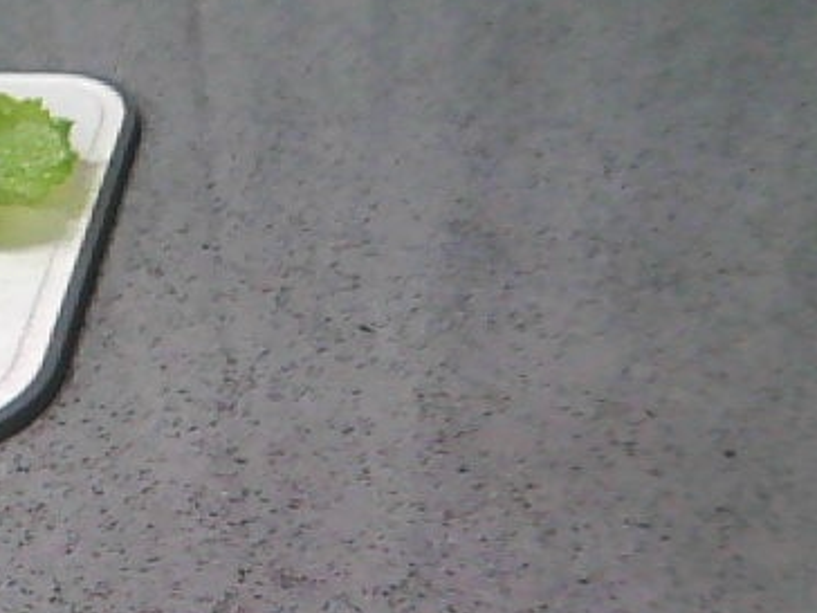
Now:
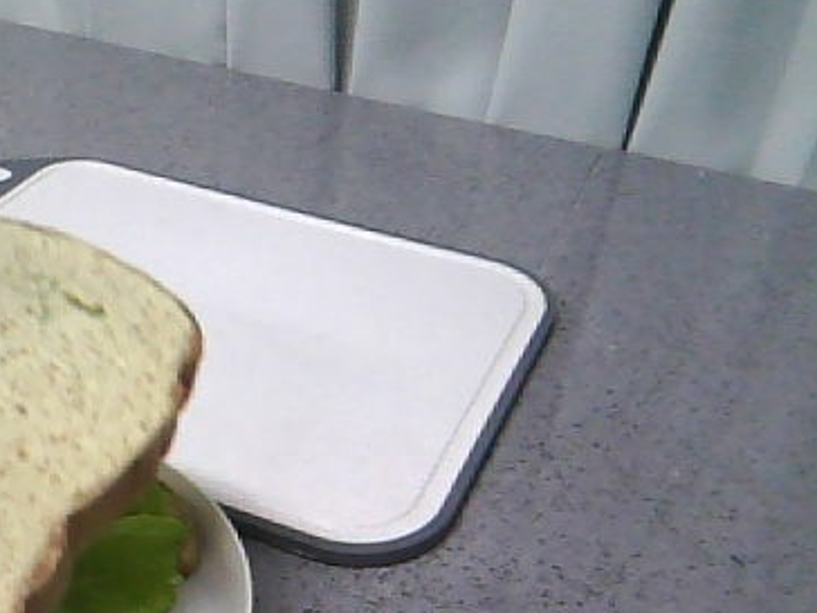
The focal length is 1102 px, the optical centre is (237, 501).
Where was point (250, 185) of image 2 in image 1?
out of view
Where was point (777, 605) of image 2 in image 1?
[413, 364]
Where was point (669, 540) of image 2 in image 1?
[296, 327]
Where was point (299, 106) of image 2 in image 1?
out of view
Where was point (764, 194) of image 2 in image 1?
out of view
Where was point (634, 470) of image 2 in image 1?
[249, 263]
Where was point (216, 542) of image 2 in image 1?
out of view
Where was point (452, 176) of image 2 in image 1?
out of view
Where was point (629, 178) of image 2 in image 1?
out of view
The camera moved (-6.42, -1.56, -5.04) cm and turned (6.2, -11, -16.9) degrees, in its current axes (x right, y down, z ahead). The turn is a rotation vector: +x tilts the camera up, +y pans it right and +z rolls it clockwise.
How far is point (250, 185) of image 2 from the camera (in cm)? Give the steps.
Match in image 1: out of view, so can't triangulate
Depth by eye ≈ 66.0 cm
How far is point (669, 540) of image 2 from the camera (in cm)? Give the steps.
Match in image 1: (296, 327)
Lens distortion: small
Without the rotation = (296, 327) rotated by (-6.2, 11, 16.9) degrees = (541, 499)
Parallax in x = 541 − 669 = -128 px
Pixels from centre = 541 − 237 = 304 px
Depth = (focal length × move right − pixels from centre × move ahead) / parallax = (1102 × (-6.42) − 304 × (-5.04)) / (-128) = (-7074.84 − (-1532.16)) / (-128) = -5542.68 / (-128) = 43.3 cm
